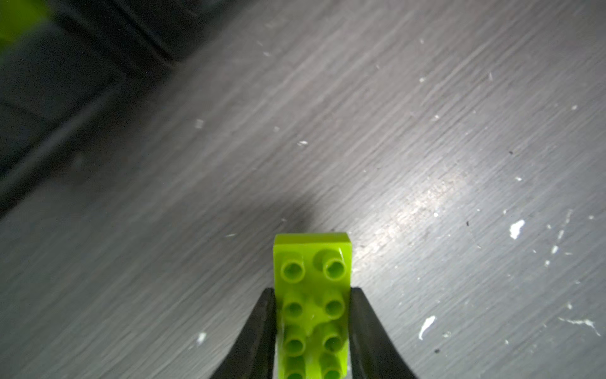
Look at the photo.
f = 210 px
Query: please estimate depth for the spot at column 221, row 53
Measure in centimetres.
Result: 10.3 cm
Query: What depth would a depth sensor at the camera report for the spot at column 174, row 82? Measure in centimetres.
Result: 10.4 cm
Query: Find which of the spot at column 302, row 70 and the spot at column 428, row 364 lies farther from the camera.
Result: The spot at column 428, row 364
Query: From this vantage point, how far off is the spot at column 405, row 35? Measure in centimetres.
Result: 10.7 cm
Query: For this image, determine the depth of the spot at column 407, row 248. Measure in centimetres.
Result: 12.2 cm
Query: What distance separates the spot at column 296, row 48 from the camera? Measure in centimetres.
Result: 10.5 cm
